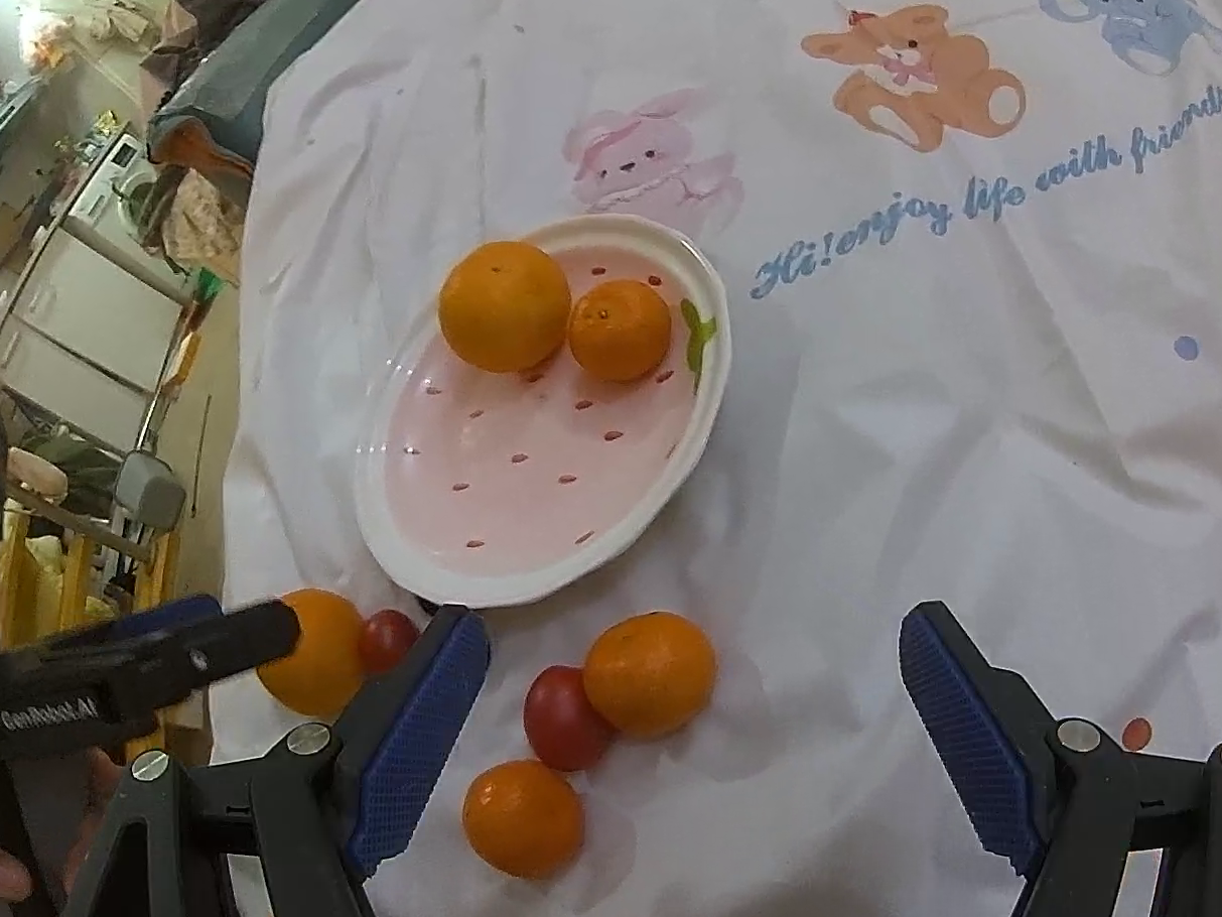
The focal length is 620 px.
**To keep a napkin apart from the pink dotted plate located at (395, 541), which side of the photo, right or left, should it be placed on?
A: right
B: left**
A

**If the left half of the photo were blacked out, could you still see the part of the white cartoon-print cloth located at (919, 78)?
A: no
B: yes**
B

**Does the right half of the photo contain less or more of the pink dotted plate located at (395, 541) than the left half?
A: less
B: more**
A

